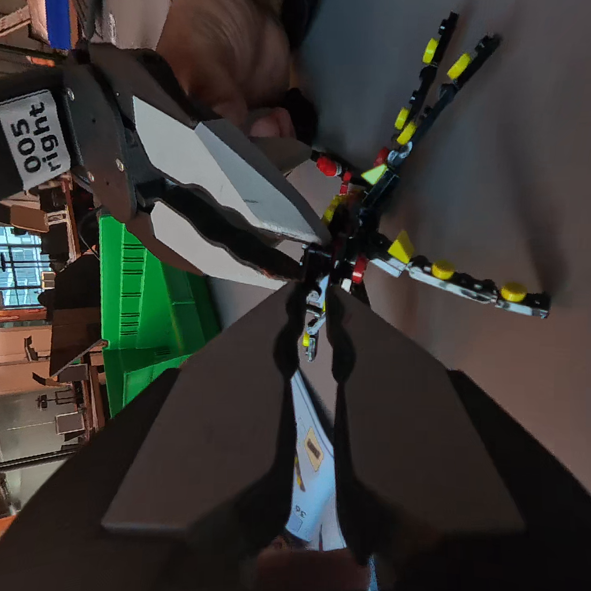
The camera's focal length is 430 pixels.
Which is nearest the camera out of the spot at (311, 288) and the spot at (257, 528)? Tell me briefly.
Should be the spot at (257, 528).

the depth at the spot at (374, 399) (mm)? Tell me briefly.
Maybe 85 mm.

From where this photo was taken, how far away is the spot at (258, 274) (mm)? Tell me briefly.
Maybe 172 mm.

Compute the depth of the spot at (270, 393) in camera coordinates. In mm, please. Tell me briefly.
The depth is 89 mm.

dist the spot at (443, 294) to the spot at (270, 393) (mm)? Tell me briefly.
Roughly 120 mm.

What's the z-distance of the spot at (443, 294) from the camera (mm)? Tell me briefly.
Somewhere near 184 mm.

What is the Euclidean distance between the spot at (257, 528) and the spot at (535, 54) (mm)? Tell me briefly.
They're about 165 mm apart.

From the camera, how far is the spot at (535, 54) (mm)? Tell me briefly.
Somewhere near 145 mm.

